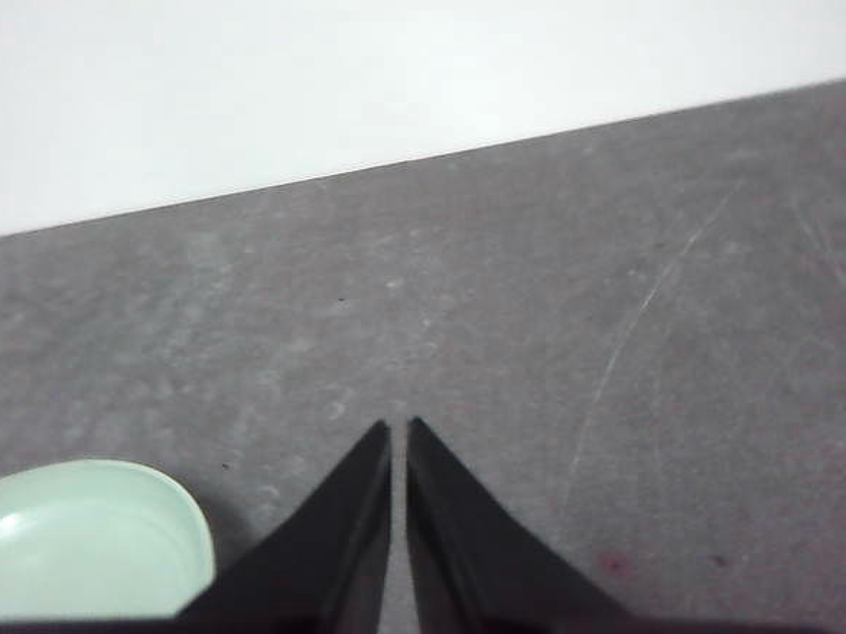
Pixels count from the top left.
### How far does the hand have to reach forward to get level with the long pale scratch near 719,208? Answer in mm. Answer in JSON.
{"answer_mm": 365}

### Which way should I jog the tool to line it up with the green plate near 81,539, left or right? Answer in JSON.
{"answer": "left"}

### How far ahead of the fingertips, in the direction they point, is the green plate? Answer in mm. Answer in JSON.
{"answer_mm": 145}

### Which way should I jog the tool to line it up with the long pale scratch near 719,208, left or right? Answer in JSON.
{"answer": "right"}

